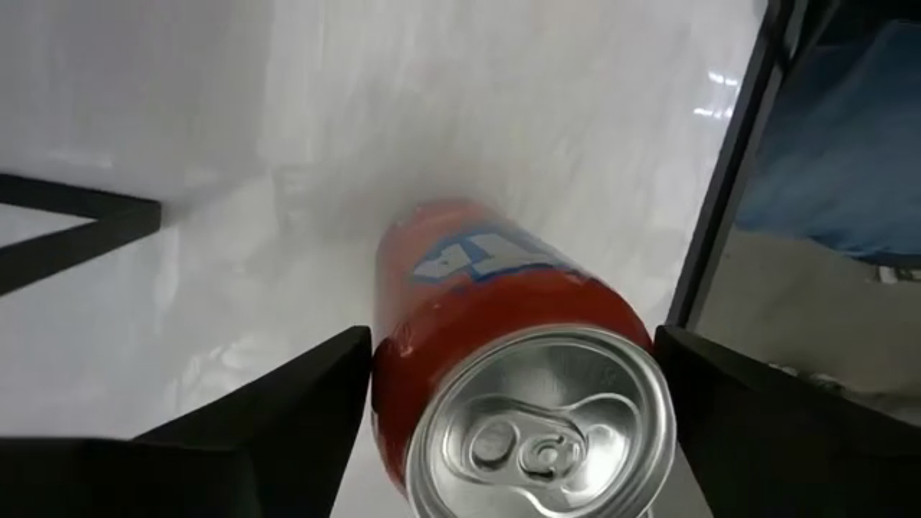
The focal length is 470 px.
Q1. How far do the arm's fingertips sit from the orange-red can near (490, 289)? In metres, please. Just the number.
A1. 0.026

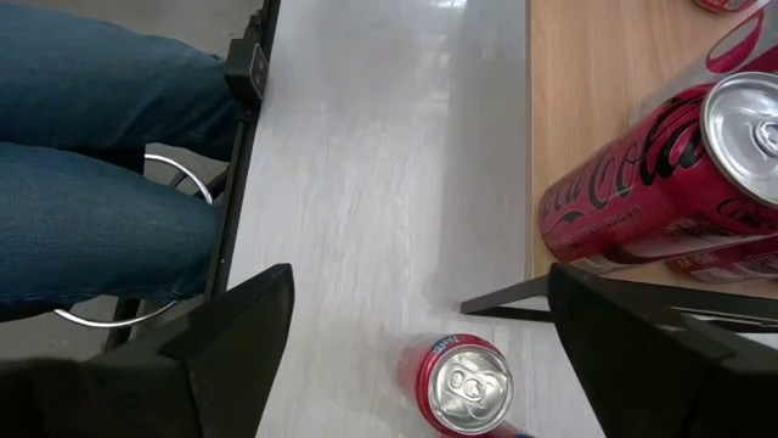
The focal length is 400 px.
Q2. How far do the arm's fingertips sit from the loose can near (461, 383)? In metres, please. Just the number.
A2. 0.160

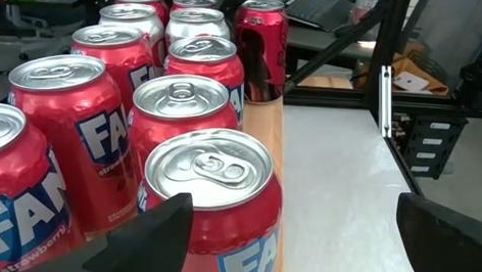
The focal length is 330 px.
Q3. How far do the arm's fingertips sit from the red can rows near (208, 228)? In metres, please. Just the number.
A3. 0.036

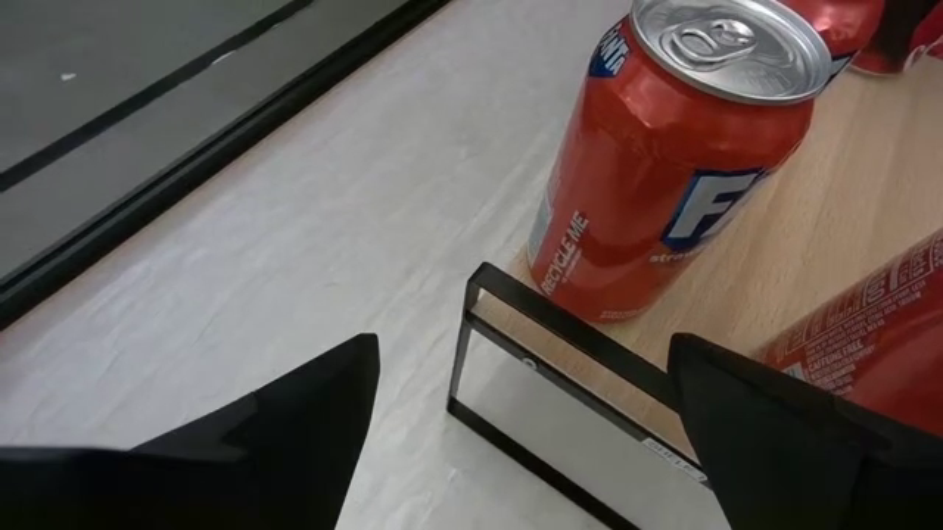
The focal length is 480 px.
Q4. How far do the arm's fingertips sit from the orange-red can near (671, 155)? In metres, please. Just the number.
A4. 0.066

